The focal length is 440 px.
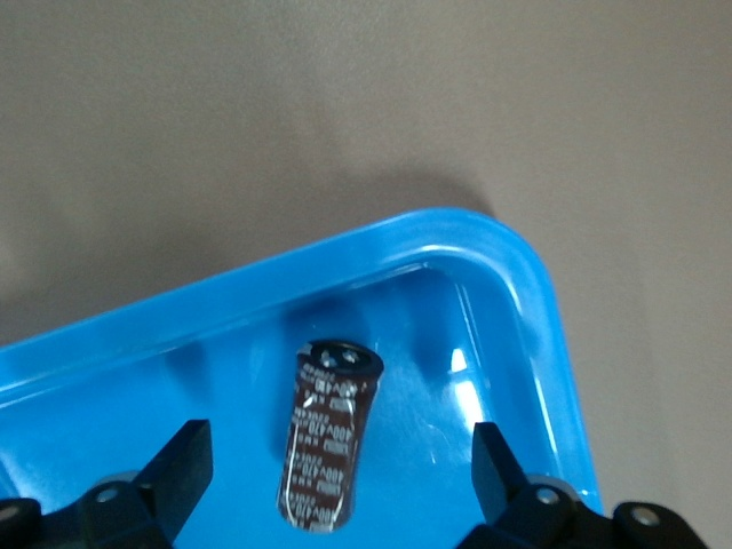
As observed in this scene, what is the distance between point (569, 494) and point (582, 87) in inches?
4.91

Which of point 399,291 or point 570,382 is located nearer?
point 570,382

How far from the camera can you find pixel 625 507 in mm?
99

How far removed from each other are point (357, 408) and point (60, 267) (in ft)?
0.384

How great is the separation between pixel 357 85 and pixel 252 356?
0.102 metres

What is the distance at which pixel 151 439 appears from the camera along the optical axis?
0.173 meters

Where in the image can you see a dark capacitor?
(325, 440)

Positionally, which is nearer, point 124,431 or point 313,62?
point 313,62

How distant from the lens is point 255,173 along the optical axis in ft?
0.495

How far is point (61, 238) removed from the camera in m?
0.154

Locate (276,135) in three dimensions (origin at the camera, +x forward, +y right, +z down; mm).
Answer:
(148, -31, -48)

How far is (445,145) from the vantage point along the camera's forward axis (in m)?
0.150

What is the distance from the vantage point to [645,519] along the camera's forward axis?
9.4cm

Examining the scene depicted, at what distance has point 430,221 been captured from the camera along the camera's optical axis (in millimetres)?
124

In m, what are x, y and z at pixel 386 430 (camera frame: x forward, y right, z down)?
(0.175, 0.006, 0.060)

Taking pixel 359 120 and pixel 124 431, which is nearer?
pixel 359 120

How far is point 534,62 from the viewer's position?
14.4 cm

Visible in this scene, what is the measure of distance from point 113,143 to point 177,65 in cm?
3.4
